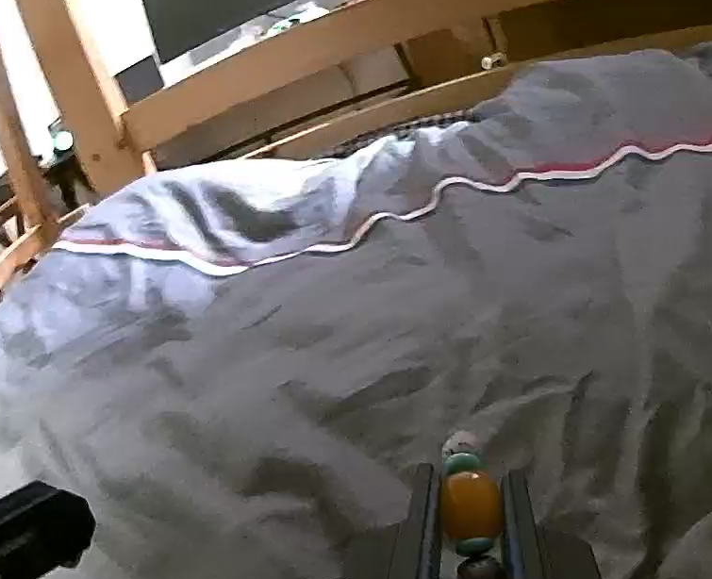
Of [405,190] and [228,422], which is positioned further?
[405,190]

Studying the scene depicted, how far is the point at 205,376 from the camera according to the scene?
0.384 meters

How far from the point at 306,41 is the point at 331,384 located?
1.819ft

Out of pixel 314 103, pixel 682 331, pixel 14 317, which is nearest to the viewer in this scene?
pixel 682 331

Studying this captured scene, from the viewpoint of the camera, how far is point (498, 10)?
65.8 cm

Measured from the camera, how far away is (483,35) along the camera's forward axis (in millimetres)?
1739

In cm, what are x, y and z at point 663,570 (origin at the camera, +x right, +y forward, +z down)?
(10.1, 15.9, 9.4)

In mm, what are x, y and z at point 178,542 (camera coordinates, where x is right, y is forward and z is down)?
(-96, 269, 124)

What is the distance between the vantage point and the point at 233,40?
1778 millimetres

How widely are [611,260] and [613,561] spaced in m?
0.173

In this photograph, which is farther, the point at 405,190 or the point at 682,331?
the point at 405,190

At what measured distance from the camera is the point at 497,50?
836 mm

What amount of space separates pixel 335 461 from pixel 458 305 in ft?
0.366

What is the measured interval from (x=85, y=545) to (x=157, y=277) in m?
0.393

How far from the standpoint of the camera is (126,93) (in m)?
1.877

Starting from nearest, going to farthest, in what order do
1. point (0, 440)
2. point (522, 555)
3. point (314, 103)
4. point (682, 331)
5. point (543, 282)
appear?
point (522, 555) → point (682, 331) → point (543, 282) → point (0, 440) → point (314, 103)

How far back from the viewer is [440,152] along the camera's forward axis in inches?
19.36

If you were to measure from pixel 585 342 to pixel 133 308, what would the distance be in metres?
0.391

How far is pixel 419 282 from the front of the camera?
0.353 meters

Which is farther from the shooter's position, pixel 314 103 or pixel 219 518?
pixel 314 103

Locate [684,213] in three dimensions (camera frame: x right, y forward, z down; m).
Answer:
(0.185, 0.294, -0.048)

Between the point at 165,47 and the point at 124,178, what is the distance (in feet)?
3.978

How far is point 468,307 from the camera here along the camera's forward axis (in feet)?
1.009
